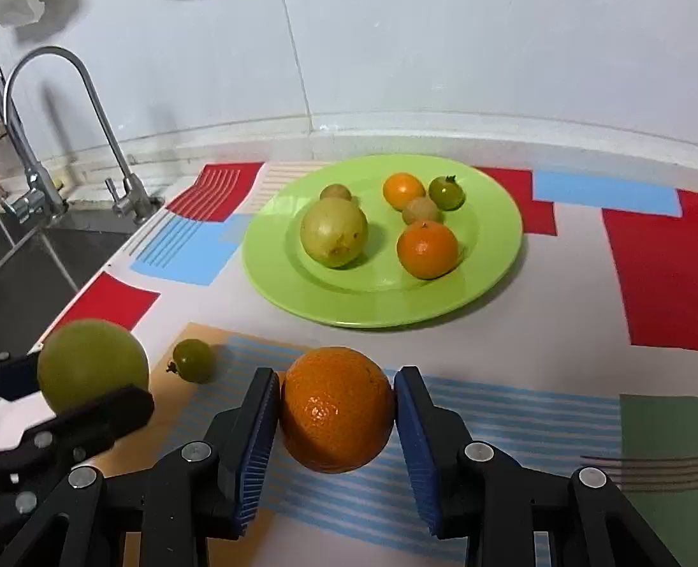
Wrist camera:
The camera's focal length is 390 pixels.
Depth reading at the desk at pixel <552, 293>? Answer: ~24.6 cm
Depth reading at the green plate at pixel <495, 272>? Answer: ~24.4 cm
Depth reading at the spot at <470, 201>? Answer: ~31.6 cm
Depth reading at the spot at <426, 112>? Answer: ~35.8 cm
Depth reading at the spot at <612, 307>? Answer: ~22.6 cm
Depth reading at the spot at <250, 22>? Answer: ~33.6 cm
